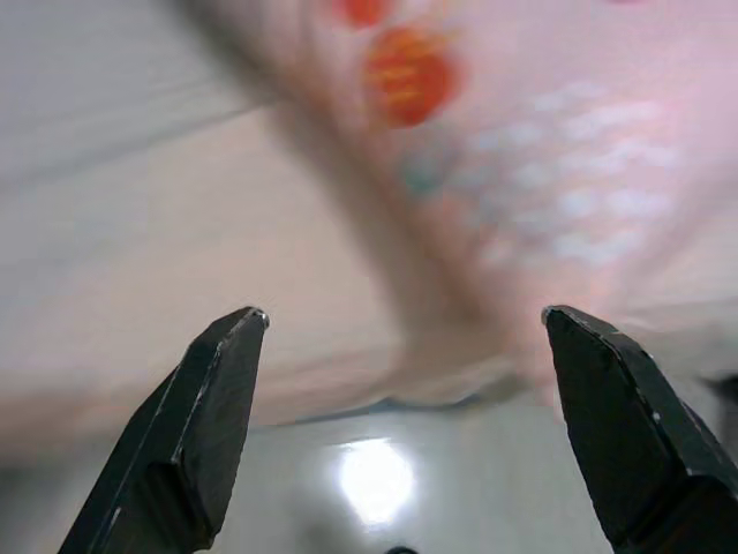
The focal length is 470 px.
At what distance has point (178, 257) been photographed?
34.0 centimetres

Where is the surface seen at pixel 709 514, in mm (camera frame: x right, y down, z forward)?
(48, 34, 66)

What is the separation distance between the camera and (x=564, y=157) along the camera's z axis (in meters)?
0.262

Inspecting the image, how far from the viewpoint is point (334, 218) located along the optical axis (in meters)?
0.368

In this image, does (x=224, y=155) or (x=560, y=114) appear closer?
(x=560, y=114)

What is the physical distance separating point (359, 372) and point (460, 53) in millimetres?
228

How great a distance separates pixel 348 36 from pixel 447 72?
9.1 cm

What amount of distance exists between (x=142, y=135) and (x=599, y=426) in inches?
15.41

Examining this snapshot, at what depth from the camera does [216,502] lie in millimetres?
80

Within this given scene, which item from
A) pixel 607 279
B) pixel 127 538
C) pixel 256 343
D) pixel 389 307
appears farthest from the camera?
pixel 389 307

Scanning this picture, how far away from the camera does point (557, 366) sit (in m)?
0.107

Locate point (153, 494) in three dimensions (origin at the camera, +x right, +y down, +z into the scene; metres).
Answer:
(-0.032, 0.032, 0.067)

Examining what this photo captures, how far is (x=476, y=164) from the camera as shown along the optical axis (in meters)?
0.289

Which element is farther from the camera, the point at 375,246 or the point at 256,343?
the point at 375,246

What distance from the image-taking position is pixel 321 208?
1.213ft

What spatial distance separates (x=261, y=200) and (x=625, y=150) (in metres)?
0.251

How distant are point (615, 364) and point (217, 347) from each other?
0.071 m

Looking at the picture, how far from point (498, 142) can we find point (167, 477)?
25.8cm

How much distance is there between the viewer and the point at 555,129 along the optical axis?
0.265 m

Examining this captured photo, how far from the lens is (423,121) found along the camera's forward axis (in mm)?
309

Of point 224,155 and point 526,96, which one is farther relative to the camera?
point 224,155

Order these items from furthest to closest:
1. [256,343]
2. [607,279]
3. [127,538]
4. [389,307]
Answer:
[389,307], [607,279], [256,343], [127,538]

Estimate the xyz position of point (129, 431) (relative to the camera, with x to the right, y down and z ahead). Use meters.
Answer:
(-0.037, 0.024, 0.071)
